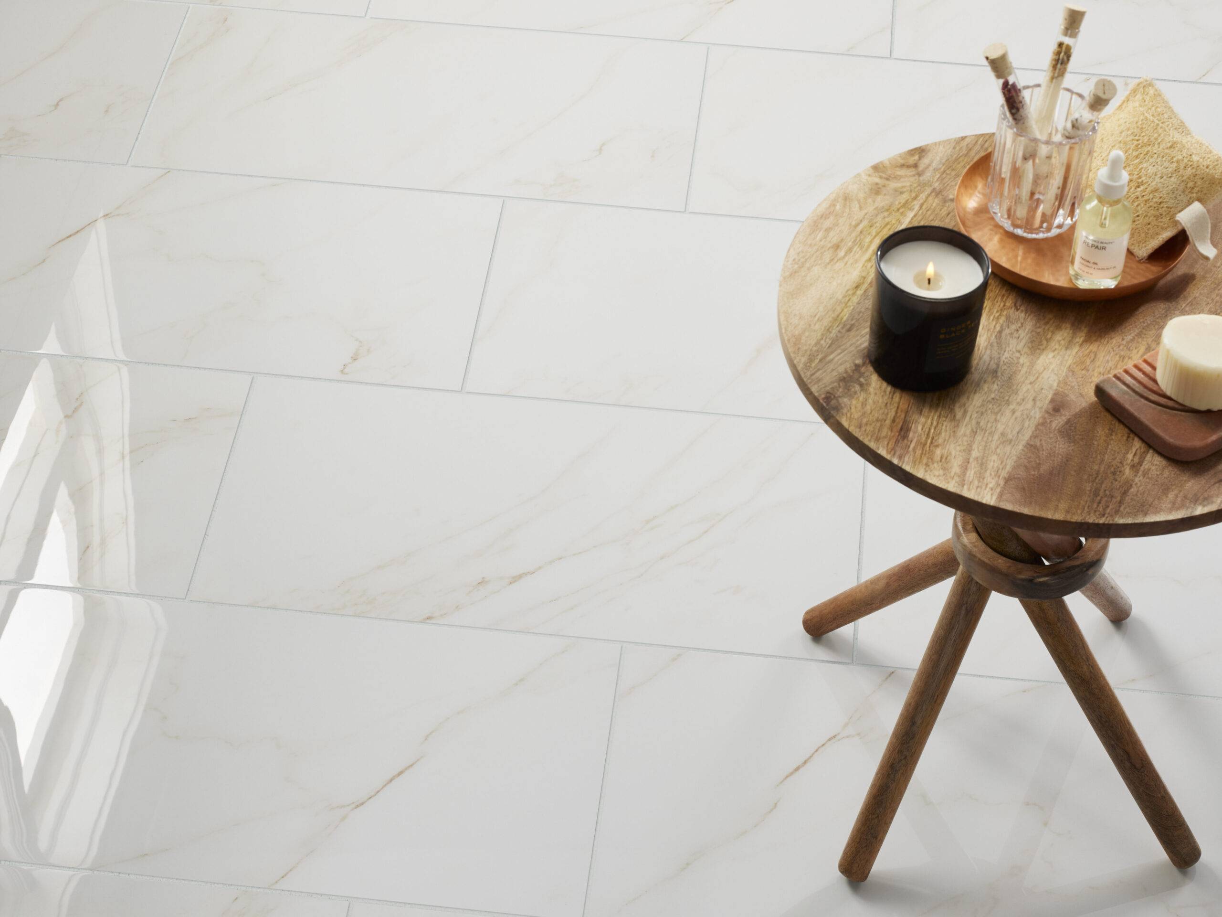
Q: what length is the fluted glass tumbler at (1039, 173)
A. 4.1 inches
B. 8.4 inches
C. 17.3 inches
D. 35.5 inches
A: A. 4.1 inches
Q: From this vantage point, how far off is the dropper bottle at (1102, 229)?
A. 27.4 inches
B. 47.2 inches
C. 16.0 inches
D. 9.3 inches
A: B. 47.2 inches
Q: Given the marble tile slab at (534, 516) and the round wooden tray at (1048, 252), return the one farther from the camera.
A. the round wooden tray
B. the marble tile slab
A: B. the marble tile slab
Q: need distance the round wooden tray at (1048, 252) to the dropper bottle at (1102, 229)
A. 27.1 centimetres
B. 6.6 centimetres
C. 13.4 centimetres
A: B. 6.6 centimetres
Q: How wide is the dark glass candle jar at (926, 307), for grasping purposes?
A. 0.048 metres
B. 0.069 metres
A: B. 0.069 metres
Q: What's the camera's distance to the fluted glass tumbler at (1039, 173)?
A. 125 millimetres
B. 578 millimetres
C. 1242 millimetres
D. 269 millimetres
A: C. 1242 millimetres
